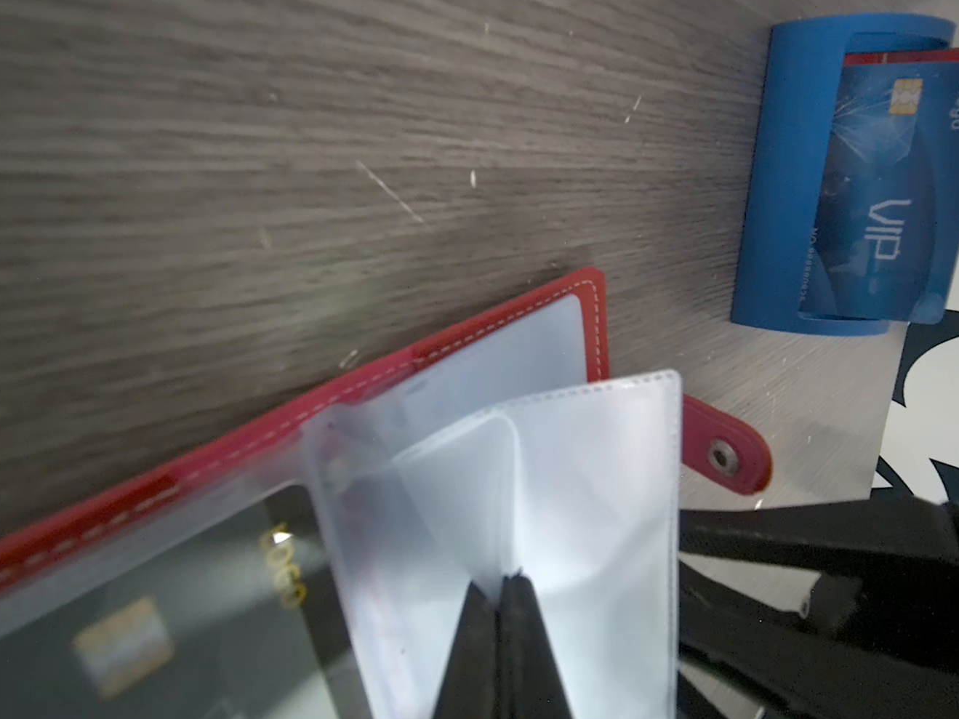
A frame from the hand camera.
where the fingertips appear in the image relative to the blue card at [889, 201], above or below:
Below
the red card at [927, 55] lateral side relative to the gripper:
Right
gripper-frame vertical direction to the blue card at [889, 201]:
Up
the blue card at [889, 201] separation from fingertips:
189 millimeters
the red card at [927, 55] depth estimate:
162 millimeters
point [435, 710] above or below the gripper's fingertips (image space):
Below
